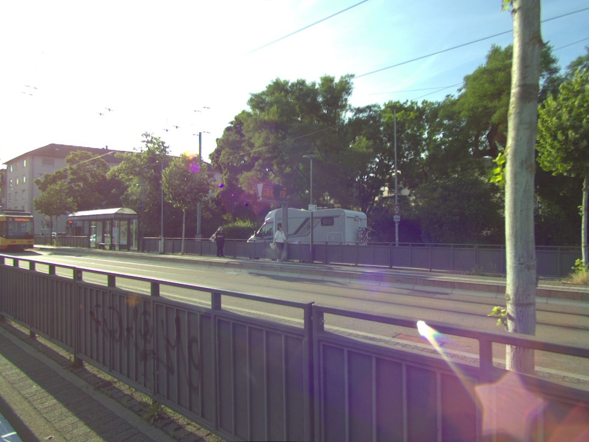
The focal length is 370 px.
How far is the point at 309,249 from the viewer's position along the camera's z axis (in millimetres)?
16188

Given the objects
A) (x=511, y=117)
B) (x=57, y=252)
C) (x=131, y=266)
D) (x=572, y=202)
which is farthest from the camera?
(x=57, y=252)

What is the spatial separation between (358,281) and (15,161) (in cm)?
8159

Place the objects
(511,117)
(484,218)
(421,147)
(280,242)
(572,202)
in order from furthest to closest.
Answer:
(421,147) > (572,202) > (484,218) > (280,242) > (511,117)

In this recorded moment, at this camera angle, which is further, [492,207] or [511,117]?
[492,207]

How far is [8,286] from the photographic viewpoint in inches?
198

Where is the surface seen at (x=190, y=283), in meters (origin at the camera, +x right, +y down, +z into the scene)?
(-3.34, 1.93, 11.60)

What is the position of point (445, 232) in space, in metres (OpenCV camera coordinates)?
(8.00, 0.60, 20.17)

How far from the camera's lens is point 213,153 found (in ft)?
140

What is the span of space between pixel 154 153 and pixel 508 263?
119 feet

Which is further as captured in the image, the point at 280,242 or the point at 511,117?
the point at 280,242

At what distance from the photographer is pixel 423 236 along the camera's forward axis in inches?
828

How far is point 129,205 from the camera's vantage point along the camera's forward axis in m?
39.4

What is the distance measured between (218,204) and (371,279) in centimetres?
3307

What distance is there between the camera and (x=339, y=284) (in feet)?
38.1

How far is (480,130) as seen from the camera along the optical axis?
61.1ft

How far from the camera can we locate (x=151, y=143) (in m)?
38.0

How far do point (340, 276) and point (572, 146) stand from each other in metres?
7.06

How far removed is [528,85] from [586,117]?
34.5 feet

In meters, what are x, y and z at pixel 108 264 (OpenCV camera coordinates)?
(-9.94, 2.24, 18.99)

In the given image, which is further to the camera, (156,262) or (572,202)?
(572,202)

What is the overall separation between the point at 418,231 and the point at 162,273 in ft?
55.6

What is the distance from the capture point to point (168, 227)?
37.3 metres
